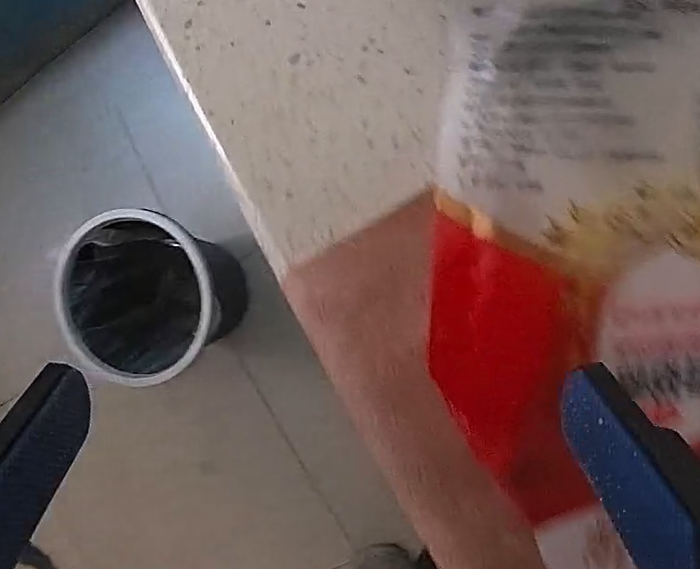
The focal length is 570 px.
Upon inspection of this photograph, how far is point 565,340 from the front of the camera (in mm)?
158

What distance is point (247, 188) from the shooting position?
191 millimetres

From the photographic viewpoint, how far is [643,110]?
0.511ft

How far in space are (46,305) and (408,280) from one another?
1098 mm

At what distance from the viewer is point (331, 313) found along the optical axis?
18.2 centimetres

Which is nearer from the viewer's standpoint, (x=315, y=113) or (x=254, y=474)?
(x=315, y=113)

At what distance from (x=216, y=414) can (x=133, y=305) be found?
265mm

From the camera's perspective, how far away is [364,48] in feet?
0.601

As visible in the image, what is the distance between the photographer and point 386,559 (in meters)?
0.942

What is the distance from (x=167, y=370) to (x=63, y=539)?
27.58 inches

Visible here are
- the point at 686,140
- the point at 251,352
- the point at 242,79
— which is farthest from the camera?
the point at 251,352

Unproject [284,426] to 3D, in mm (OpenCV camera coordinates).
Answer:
(-114, 255, 983)

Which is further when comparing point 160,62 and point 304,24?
point 160,62

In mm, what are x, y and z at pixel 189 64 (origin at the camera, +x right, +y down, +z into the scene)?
(-60, -82, 194)

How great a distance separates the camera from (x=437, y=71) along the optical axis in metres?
0.178

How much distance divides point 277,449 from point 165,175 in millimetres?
551

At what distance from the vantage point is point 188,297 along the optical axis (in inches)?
34.32
